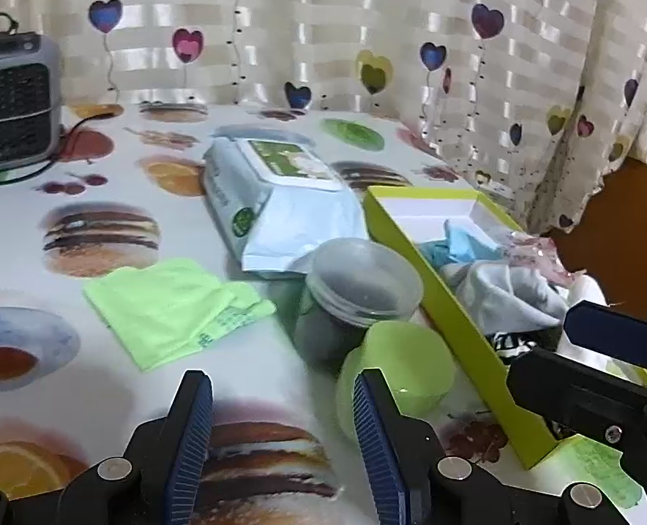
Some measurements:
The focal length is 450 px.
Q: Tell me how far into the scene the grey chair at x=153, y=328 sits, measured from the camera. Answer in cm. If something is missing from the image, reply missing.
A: missing
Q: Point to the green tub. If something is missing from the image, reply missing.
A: x=402, y=373
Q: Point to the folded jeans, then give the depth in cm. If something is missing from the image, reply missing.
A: missing
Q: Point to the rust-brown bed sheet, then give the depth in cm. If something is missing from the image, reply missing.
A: missing
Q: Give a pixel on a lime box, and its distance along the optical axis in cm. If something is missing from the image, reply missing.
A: x=457, y=311, 30.7 cm
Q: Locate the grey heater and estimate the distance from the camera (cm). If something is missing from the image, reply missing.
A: x=0, y=106, 30.8 cm
